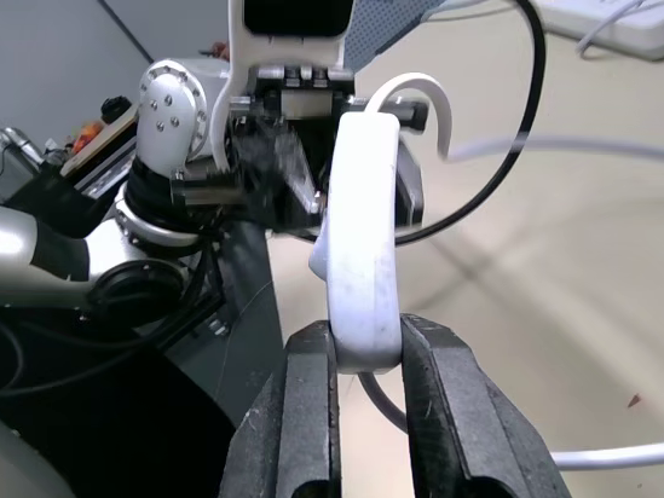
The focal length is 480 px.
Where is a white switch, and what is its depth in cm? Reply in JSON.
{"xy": [359, 260], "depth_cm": 9.4}
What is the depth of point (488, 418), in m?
0.066
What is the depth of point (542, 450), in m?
0.063
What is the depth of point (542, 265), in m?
0.274
